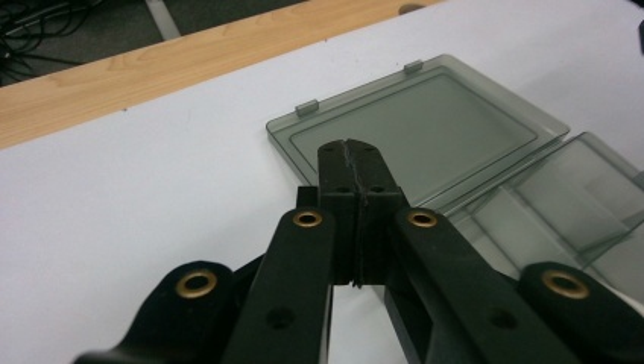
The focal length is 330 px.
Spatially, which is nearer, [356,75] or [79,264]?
[79,264]

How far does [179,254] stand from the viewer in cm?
21.3

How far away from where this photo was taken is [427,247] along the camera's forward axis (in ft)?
0.224

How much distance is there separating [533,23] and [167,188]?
17.64 inches

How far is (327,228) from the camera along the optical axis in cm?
7.5

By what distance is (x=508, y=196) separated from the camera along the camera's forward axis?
0.676ft

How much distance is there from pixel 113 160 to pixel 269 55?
187 millimetres

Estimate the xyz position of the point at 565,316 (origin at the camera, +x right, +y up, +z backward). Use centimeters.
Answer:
(3.9, -2.2, -5.3)

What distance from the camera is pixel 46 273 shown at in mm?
199

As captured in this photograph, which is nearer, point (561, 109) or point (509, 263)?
point (509, 263)

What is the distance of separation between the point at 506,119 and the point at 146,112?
318 millimetres

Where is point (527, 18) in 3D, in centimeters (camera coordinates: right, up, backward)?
(25.3, 20.1, -40.2)

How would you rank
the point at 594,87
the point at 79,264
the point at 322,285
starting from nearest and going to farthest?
the point at 322,285 → the point at 79,264 → the point at 594,87

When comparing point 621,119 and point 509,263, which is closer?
point 509,263

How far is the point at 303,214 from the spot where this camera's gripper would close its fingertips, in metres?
0.035

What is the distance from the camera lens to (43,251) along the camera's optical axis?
206 mm

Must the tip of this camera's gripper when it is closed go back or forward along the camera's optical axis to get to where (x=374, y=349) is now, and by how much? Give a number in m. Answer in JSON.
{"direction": "forward", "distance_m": 0.081}

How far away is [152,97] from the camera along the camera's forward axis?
0.995 ft

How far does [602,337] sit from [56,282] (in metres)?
0.253

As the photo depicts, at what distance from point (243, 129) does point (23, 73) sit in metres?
1.377

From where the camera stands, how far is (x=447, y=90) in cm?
31.6

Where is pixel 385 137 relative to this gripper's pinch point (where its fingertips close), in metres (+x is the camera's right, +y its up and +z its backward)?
(0.043, 0.040, -0.166)

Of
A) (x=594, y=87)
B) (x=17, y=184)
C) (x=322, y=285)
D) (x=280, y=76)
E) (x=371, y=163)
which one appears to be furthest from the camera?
(x=594, y=87)

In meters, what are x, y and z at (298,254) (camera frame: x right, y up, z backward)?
(-0.005, -0.014, -0.066)

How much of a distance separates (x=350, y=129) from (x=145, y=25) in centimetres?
145.6

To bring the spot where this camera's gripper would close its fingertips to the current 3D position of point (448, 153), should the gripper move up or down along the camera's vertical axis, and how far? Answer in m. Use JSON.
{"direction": "up", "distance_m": 0.026}

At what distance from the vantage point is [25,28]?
127.6 cm
